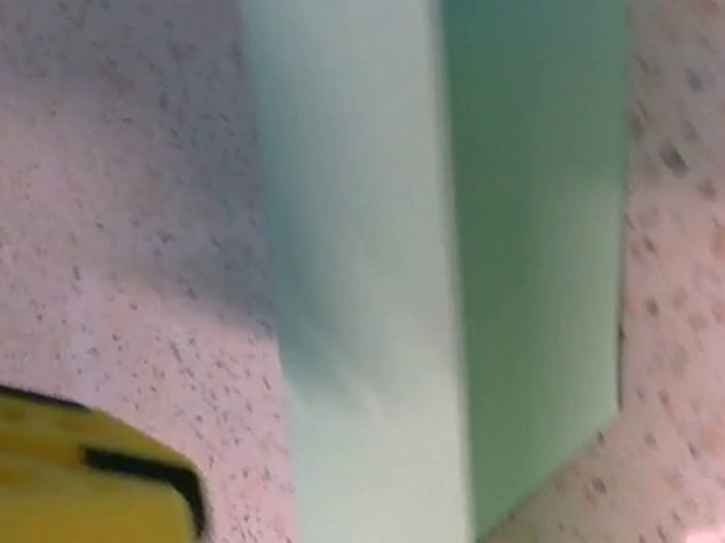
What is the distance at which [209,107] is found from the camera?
0.734ft

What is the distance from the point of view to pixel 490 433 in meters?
0.167

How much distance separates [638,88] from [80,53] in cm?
19.4

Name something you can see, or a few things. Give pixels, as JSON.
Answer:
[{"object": "paper", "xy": [378, 348]}]

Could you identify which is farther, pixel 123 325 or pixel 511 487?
pixel 123 325

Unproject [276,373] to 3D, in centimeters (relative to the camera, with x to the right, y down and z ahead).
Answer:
(-2.3, 2.7, 22.0)

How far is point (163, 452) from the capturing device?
0.154 m

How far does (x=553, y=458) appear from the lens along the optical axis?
15.6 centimetres

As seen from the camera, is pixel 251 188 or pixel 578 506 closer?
pixel 578 506

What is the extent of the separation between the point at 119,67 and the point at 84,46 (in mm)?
22

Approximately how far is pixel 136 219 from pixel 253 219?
0.060 m

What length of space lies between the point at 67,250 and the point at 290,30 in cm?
15.3

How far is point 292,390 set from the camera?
209 millimetres

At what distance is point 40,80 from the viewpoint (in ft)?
0.961

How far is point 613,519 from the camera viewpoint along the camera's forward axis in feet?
0.485

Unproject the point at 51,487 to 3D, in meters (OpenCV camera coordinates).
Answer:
(-0.047, 0.033, 0.126)

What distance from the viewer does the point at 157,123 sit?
0.797ft

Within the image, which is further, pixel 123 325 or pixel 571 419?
pixel 123 325
